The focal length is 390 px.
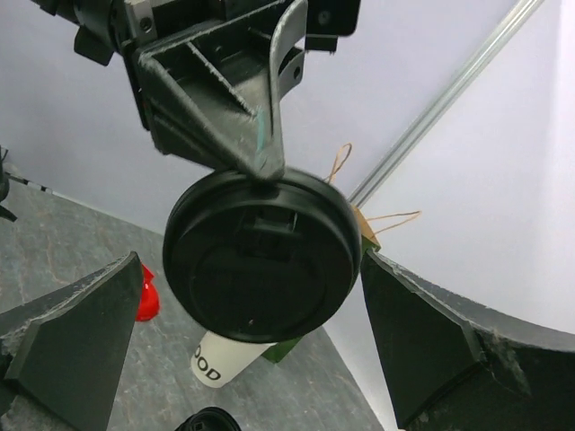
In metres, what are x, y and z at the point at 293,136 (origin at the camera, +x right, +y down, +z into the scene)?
(0.011, -0.172, 0.846)

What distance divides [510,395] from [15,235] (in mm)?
596

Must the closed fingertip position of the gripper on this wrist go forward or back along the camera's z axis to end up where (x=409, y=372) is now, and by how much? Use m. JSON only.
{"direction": "back", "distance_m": 0.042}

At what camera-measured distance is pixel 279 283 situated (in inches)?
6.41

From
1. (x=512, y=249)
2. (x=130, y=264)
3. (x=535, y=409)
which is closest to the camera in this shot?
(x=535, y=409)

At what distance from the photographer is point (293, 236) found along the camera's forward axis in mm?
152

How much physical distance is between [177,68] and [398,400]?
0.525 feet

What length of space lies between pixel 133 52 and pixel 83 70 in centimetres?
54.5

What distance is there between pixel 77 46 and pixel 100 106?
43.6 cm

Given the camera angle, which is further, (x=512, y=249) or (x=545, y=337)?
(x=512, y=249)

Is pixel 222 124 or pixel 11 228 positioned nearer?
pixel 222 124

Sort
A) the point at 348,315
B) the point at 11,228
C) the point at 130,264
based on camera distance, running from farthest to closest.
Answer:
1. the point at 348,315
2. the point at 11,228
3. the point at 130,264

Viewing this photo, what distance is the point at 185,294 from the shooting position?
16.1 centimetres

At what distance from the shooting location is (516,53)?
859 millimetres

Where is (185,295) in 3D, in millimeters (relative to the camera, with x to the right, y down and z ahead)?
(-43, 34, 161)

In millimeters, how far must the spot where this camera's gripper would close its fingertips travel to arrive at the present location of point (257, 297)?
24

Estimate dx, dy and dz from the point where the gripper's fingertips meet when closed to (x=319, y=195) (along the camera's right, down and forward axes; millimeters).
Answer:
(26, -25, 5)

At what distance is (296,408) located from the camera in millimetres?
609

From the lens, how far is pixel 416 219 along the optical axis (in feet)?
2.935

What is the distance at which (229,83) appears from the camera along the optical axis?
182mm

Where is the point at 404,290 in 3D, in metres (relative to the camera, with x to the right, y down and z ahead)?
(0.032, 0.021, 0.109)

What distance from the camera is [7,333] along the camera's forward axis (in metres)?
0.070

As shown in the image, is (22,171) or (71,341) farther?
(22,171)

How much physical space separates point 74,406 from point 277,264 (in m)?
0.087

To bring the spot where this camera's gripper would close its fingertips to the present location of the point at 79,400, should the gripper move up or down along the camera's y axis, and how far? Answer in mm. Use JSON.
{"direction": "down", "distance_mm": 29}

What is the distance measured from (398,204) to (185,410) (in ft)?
2.195

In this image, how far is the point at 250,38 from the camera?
0.199 m
